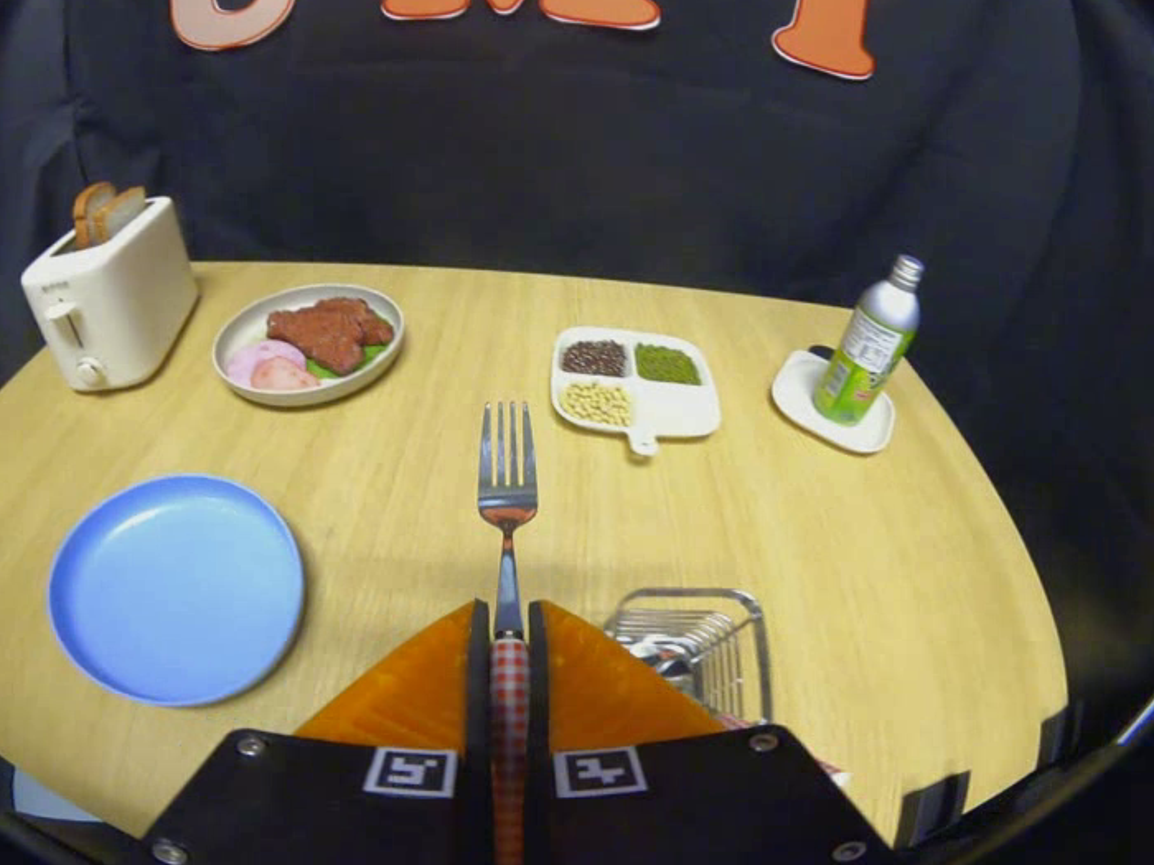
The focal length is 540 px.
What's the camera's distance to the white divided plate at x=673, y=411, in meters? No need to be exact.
0.46 metres.
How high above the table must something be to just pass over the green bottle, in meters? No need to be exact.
0.18 metres.
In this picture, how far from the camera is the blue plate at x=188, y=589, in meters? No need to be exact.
0.30 metres.
